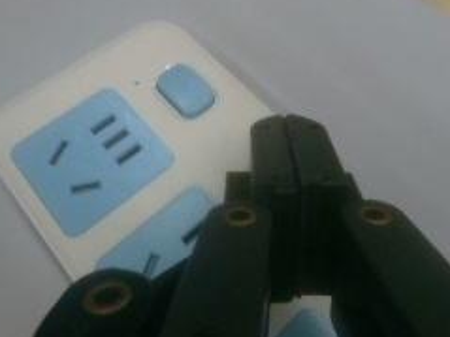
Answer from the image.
Planning a pinch grasp on the blue button at 183,87: how wide is it (mm)? Answer in JSON. -> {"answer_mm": 12}
If I'm looking through this camera, how far away is the blue button at 183,87 (mm)? Answer in JSON. -> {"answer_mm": 127}
